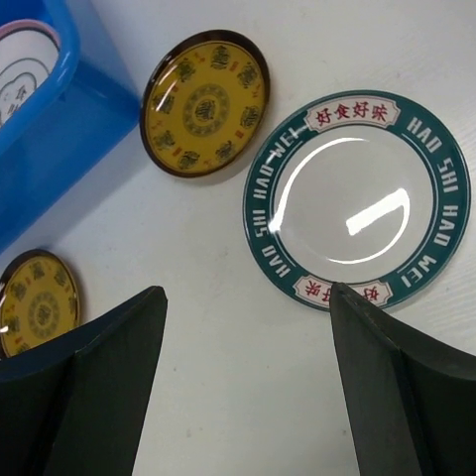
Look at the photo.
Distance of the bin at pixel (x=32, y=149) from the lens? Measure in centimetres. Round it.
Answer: The camera sees the bin at pixel (x=32, y=149) at a depth of 37 cm.
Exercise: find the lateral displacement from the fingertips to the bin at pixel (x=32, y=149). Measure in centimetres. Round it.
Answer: To line the gripper up with the bin at pixel (x=32, y=149), it needs to move 21 cm left.
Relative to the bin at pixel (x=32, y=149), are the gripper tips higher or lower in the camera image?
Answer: In the camera image, the gripper tips appear lower than the bin at pixel (x=32, y=149).
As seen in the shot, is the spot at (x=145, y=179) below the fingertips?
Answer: No.
